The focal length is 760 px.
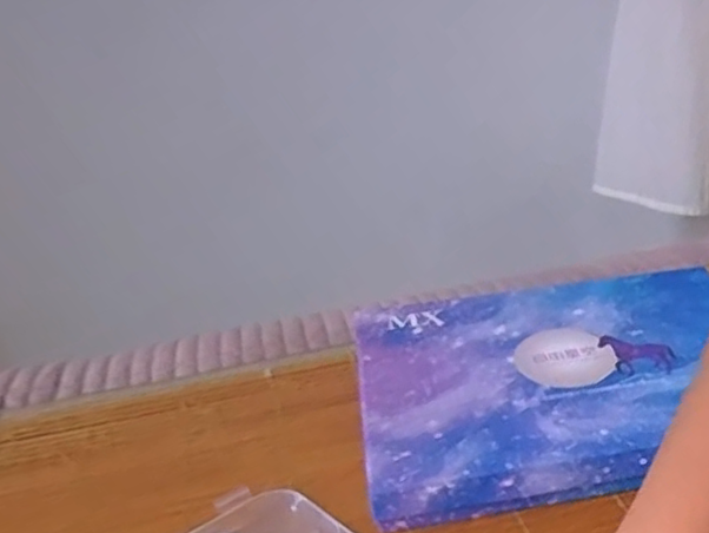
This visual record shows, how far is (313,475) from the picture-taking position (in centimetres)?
46.6

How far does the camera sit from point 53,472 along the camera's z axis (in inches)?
19.94

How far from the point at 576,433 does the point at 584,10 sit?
0.809 meters

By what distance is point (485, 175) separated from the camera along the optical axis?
1069 millimetres

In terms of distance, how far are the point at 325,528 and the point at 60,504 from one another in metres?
0.164

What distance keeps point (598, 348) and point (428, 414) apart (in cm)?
12.6

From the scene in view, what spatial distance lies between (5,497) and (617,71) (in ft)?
2.623

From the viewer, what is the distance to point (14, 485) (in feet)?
1.646

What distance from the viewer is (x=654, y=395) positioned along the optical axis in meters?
0.426

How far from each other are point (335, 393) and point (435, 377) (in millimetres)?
91

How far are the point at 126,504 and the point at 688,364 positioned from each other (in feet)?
1.143

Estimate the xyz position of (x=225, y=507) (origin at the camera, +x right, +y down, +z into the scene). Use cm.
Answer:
(-6.8, 13.3, 42.7)

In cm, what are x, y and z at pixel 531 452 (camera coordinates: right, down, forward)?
(9.7, 10.3, 40.1)

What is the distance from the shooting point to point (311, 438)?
502 millimetres

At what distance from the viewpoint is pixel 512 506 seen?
404 millimetres

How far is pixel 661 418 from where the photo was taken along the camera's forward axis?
40.6 centimetres

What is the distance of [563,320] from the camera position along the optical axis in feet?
1.697

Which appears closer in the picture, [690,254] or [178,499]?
[178,499]

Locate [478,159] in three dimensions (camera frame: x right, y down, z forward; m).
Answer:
(0.175, -0.143, 1.055)
